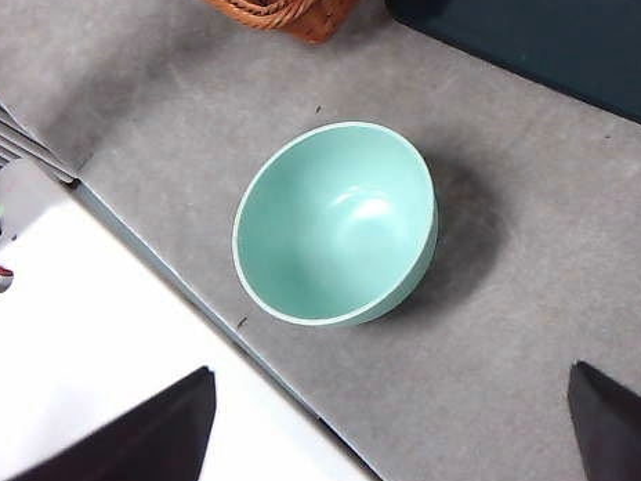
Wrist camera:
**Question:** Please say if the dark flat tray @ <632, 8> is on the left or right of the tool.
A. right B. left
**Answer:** A

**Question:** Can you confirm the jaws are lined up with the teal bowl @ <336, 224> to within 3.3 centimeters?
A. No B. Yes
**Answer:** A

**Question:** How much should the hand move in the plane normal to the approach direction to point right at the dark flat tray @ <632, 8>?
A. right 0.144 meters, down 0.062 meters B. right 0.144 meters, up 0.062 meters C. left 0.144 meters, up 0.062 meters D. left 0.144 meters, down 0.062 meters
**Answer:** B

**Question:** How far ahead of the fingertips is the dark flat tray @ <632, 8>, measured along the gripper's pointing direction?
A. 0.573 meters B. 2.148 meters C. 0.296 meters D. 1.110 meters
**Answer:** C

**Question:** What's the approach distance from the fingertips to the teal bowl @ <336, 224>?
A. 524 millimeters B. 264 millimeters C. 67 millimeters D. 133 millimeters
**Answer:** B

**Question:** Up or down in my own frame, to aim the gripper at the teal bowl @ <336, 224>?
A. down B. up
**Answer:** A

